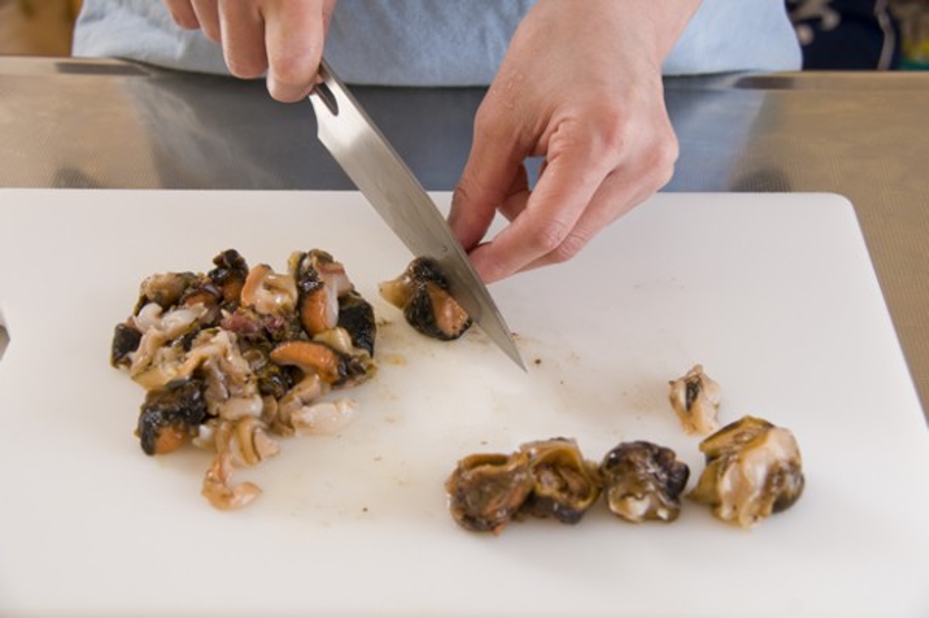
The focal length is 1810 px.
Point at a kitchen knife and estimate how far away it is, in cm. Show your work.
Location: (403, 200)
Opposite edges: (316, 85), (524, 367)
Size in the image = √((524 - 316)² + (367 - 85)²) = 350 px
Actual size ≈ 14.1 cm
Depth = focal length · actual size / size in the image = 1810 · 14.1 / 350 = 72.9 cm
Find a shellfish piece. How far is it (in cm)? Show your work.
Location: (750, 471)
Opposite edges: (709, 505), (791, 434)
Size in the image = √((791 - 709)² + (505 - 434)²) = 108 px
Actual size ≈ 3.9 cm
Depth = focal length · actual size / size in the image = 1810 · 3.9 / 108 = 65.4 cm
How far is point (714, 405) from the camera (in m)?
0.693
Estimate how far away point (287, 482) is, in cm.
67.4
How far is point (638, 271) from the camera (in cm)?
76.7
